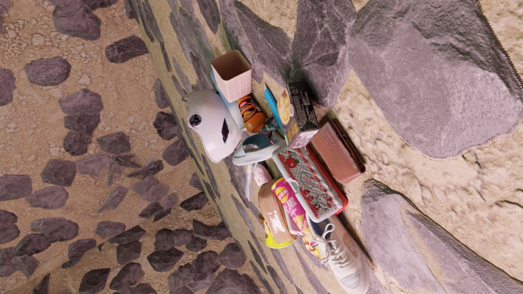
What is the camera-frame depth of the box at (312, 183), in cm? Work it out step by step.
Edge pixels: (284, 144), (330, 216)
True span across the line of sight ≈ 20.3 cm
Apparent span = √((330 − 284)² + (216 − 144)²) = 85 px
Focal length ≈ 370 px
Depth = focal length × true span / apparent span = 370 × 20.3 / 85 = 88.4 cm
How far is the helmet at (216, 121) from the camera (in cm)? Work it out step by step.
Edge pixels: (192, 91), (231, 154)
True span across the line of sight ≈ 25.0 cm
Apparent span = √((231 − 192)² + (154 − 91)²) = 74 px
Depth = focal length × true span / apparent span = 370 × 25.0 / 74 = 125.0 cm
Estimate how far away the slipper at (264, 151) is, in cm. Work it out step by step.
Edge pixels: (232, 157), (285, 140)
True span across the line of sight ≈ 15.4 cm
Apparent span = √((285 − 232)² + (157 − 140)²) = 56 px
Depth = focal length × true span / apparent span = 370 × 15.4 / 56 = 101.8 cm
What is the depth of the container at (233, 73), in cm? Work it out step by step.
Edge pixels: (224, 53), (244, 96)
True span across the line of sight ≈ 13.3 cm
Apparent span = √((244 − 224)² + (96 − 53)²) = 47 px
Depth = focal length × true span / apparent span = 370 × 13.3 / 47 = 104.7 cm
